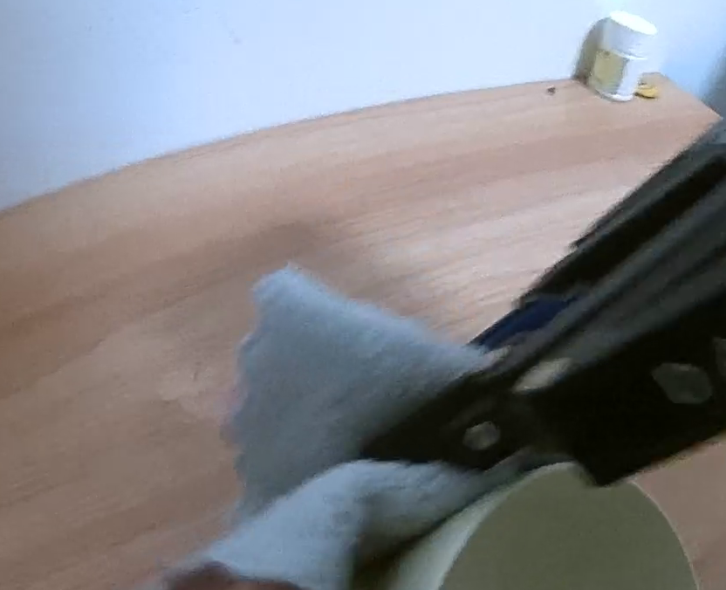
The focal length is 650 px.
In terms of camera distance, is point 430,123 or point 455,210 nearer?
point 455,210

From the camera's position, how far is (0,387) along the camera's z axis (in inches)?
9.81

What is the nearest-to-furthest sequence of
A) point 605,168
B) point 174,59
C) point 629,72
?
point 174,59 → point 605,168 → point 629,72

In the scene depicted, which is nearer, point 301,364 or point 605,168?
point 301,364

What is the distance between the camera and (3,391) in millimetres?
248

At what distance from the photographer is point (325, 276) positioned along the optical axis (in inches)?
12.22

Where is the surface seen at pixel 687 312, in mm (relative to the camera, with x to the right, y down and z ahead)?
(38, 1, 71)

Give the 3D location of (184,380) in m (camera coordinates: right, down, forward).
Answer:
(-0.073, 0.034, 0.260)

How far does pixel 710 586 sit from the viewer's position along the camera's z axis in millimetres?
214

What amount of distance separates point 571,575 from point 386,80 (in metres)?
0.345

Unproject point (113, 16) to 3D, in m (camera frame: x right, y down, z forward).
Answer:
(-0.125, -0.148, 0.298)

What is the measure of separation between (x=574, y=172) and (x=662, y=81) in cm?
23.3

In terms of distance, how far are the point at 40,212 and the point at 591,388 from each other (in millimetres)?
328

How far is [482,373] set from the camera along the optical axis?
0.127 m

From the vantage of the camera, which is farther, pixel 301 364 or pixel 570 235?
pixel 570 235

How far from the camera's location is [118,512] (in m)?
0.216

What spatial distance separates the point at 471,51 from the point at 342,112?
0.104 meters

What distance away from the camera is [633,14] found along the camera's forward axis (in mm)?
483

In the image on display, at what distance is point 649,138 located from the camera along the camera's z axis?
1.504 ft

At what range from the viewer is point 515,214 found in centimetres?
36.3

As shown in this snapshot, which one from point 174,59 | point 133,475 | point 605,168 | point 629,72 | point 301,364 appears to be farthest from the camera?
point 629,72

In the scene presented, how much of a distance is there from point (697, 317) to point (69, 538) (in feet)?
0.710

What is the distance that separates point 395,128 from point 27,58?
8.90 inches
